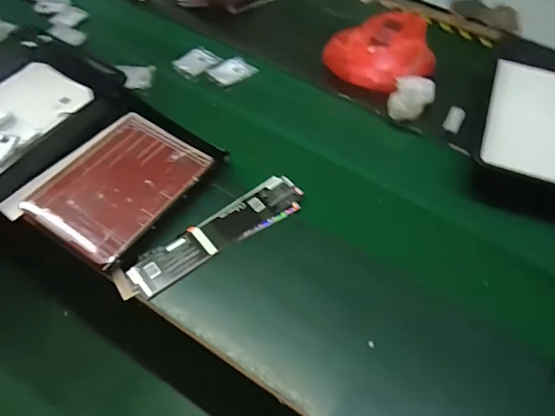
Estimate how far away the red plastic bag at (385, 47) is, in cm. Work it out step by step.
Edges: (321, 56), (435, 56)
Physical size ≈ 30.9 cm
Apparent size = 435 - 321 = 114 px
Focal length ≈ 400 px
Depth = focal length * physical size / apparent size = 400 * 30.9 / 114 = 108.4 cm
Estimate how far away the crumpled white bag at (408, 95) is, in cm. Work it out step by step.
Edges: (387, 98), (434, 98)
Physical size ≈ 12.0 cm
Apparent size = 434 - 387 = 47 px
Depth = focal length * physical size / apparent size = 400 * 12.0 / 47 = 102.1 cm
